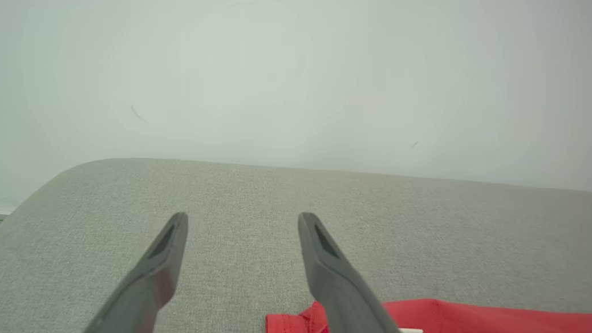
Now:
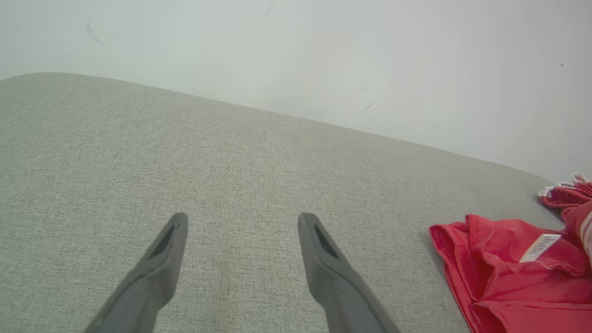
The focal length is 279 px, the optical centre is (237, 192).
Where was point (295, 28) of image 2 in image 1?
[328, 81]
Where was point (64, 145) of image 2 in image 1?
[117, 253]
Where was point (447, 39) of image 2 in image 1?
[496, 65]
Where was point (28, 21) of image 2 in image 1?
[79, 111]
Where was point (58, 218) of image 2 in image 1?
out of view
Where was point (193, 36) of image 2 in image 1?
[227, 104]
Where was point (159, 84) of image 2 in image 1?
[199, 150]
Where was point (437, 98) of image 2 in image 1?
[495, 126]
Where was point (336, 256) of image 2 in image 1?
on the gripper
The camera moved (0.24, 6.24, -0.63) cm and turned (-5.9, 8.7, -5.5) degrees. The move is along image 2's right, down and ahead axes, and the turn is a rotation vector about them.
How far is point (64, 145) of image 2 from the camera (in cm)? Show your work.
Match in image 1: (117, 253)
Lens distortion: small
Without the rotation = (117, 253) rotated by (5.9, -8.7, 5.5) degrees = (61, 213)
Parallax in y = 213 − 145 = 68 px
Pixels from centre = 213 − 192 = 21 px
Depth = (focal length × move down − pixels from centre × move ahead) / parallax = (279 × 6.24 − 21 × (-0.63)) / 68 = (1740.96 − (-13.23)) / 68 = 1754.19 / 68 = 25.8 cm
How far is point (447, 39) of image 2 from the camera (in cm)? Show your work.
Match in image 1: (496, 65)
Lens distortion: too large to triangulate
Depth ≈ 52.3 cm
